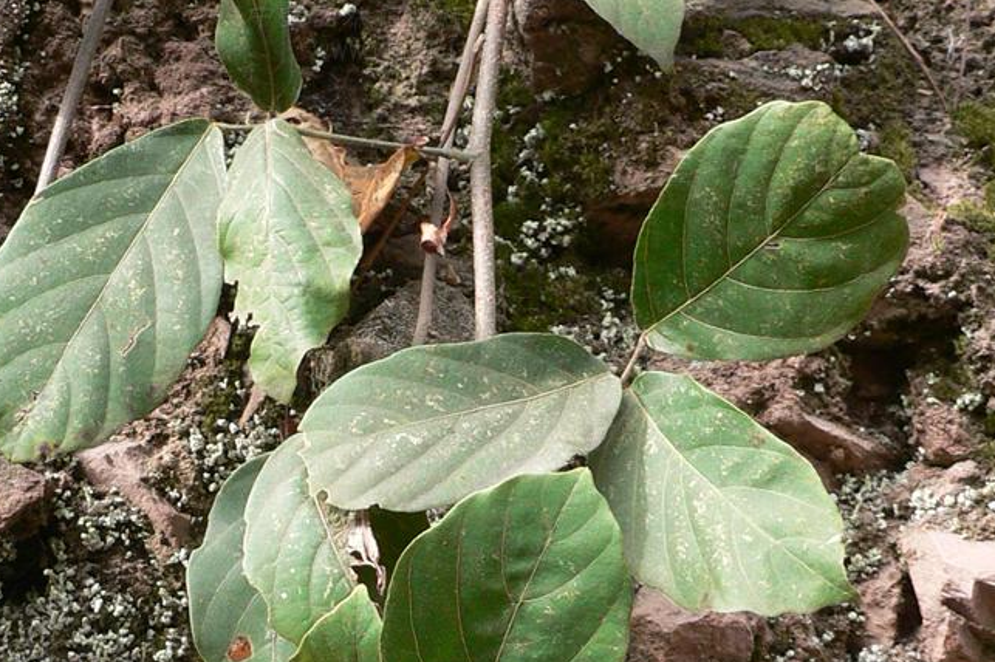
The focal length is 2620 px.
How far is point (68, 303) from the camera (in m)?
0.720
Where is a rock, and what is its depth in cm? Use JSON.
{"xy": [678, 658], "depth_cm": 77.3}
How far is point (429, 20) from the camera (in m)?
0.853
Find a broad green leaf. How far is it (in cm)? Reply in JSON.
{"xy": [98, 296], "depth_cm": 72.3}
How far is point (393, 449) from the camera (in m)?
0.692
